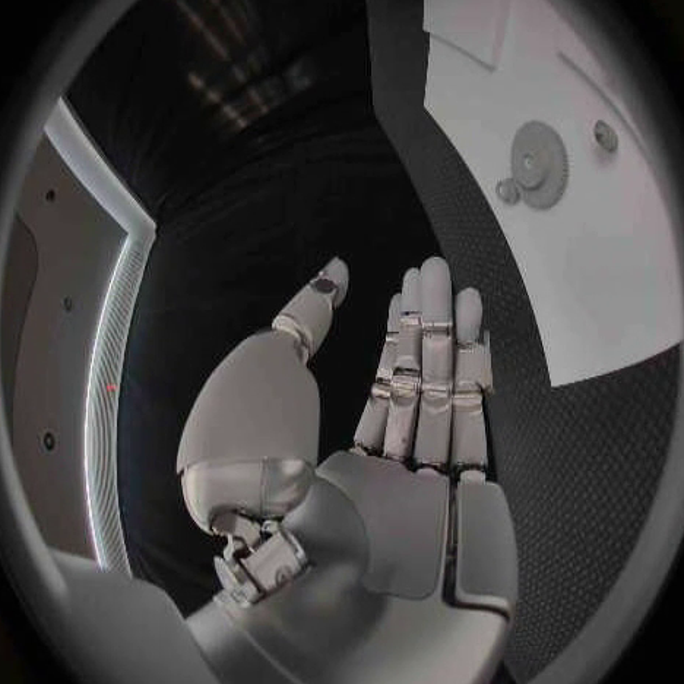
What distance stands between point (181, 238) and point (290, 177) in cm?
81.3

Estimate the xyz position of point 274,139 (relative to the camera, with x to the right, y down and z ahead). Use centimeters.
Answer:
(-44.7, -106.3, 100.0)

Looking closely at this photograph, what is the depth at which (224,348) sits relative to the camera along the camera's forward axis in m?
0.73

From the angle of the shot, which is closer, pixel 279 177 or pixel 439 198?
pixel 439 198

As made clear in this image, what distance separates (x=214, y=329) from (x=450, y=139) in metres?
0.93

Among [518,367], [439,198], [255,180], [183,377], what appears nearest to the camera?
[518,367]

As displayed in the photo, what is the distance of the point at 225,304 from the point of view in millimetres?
788

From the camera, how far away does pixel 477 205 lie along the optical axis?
0.20 meters

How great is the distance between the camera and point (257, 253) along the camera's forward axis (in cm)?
83.2

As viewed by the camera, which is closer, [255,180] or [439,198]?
[439,198]

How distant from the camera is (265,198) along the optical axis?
0.93m

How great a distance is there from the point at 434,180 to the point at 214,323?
2.927 ft

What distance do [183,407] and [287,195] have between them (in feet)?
3.13

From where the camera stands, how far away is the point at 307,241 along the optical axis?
0.79 meters

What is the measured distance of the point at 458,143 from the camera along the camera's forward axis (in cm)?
17.9

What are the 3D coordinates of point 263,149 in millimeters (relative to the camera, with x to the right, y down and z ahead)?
(-518, -1017, 1020)

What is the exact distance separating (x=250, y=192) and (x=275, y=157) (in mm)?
268

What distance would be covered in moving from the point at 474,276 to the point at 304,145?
49.32 inches

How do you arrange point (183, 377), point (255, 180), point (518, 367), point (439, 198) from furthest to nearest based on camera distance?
1. point (255, 180)
2. point (183, 377)
3. point (439, 198)
4. point (518, 367)

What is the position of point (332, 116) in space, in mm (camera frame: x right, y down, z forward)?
(-63, -1184, 978)

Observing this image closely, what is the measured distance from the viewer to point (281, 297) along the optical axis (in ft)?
2.44

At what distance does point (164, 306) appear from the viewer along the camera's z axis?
0.87 m

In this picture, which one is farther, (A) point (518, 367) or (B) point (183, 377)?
(B) point (183, 377)
